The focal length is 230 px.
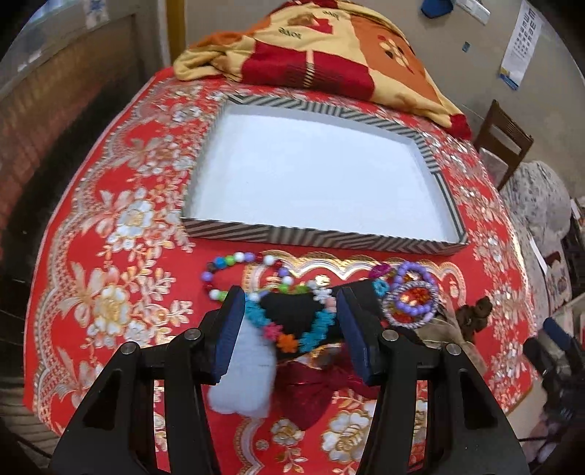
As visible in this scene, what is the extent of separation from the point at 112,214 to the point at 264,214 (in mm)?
186

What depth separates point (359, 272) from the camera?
222 mm

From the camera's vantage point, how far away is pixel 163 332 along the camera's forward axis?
166 mm

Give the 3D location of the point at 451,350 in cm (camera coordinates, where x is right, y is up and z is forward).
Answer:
(6.2, -4.2, 6.2)

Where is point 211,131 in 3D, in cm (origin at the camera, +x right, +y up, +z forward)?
(-9.5, 13.2, 24.0)

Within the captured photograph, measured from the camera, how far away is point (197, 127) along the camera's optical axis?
0.947ft

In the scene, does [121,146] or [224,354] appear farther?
[121,146]

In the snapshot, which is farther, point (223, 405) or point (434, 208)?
point (434, 208)

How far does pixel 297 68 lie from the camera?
1.136 ft

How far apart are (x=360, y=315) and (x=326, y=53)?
20.68 inches

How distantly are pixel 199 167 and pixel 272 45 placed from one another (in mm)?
382

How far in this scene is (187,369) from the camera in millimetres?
59

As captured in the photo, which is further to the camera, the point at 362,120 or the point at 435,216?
the point at 362,120

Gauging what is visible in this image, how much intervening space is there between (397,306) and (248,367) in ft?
0.482

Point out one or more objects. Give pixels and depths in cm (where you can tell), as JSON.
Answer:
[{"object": "shallow striped tray", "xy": [314, 239], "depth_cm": 20.6}, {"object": "multicolour bead bracelet", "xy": [229, 261]}, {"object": "teal flower bracelet", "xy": [314, 334]}, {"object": "dark red scrunchie", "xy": [310, 394], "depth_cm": 14.9}]

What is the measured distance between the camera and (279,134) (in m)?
0.297

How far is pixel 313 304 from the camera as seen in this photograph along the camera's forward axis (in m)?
0.156

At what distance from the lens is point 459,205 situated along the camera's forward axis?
305 mm
